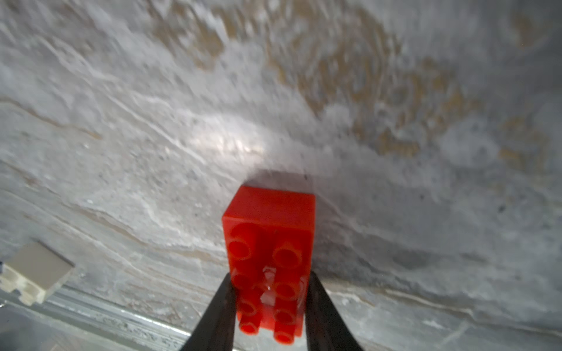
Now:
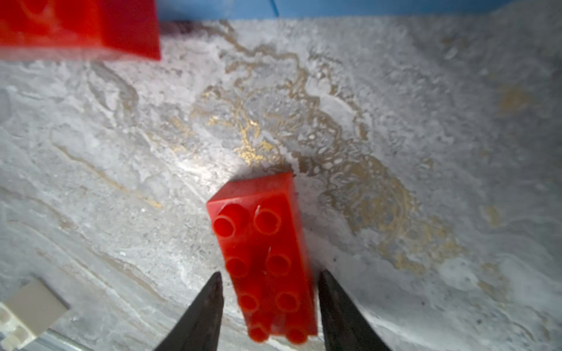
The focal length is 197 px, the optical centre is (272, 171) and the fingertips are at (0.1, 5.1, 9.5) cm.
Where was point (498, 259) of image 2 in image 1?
[531, 108]
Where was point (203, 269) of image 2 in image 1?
[167, 203]
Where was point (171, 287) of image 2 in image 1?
[146, 229]
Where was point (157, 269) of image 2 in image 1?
[126, 212]
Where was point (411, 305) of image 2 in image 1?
[407, 203]
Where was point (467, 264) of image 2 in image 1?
[482, 127]
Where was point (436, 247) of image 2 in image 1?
[433, 109]
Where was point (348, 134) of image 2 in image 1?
out of view
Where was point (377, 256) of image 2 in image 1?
[353, 143]
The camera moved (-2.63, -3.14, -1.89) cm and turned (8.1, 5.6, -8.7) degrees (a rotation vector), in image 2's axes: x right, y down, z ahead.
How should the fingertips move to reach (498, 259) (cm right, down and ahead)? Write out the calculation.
Match in image 1: (531, 108)
Lens distortion: small, but non-square pixels can throw off triangulation
Depth by eye ≈ 8.1 cm
Right of the camera ≈ 9.3 cm
Down from the camera ≈ 3.4 cm
From the fingertips = (right, down, depth) − fingertips = (9.3, 3.4, 8.1) − (0.1, 5.1, 9.5) = (9.2, -1.7, -1.4) cm
Would the fingertips close on that exact spot? no
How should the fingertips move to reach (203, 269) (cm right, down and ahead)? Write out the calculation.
Match in image 1: (167, 203)
Lens distortion: small
Without the rotation = (167, 203) rotated by (-8.1, -5.6, 8.7) degrees = (131, 216)
Shift in x = 131 − 203 = -72 px
Pixels from centre = 131 − 272 = -141 px
Depth = (focal length × move right − pixels from centre × move ahead) ÷ shift = (197 × (-2.63) − (-141) × (-1.89)) ÷ (-72) = (-518.11 − 266.49) ÷ (-72) = -784.6 ÷ (-72) = 10.9 cm
Right of the camera ≈ -3.8 cm
Down from the camera ≈ 5.1 cm
From the fingertips = (right, down, depth) − fingertips = (-3.8, 5.1, 10.9) − (0.1, 5.1, 9.5) = (-3.9, 0.0, 1.4) cm
Would the fingertips close on that exact spot? maybe
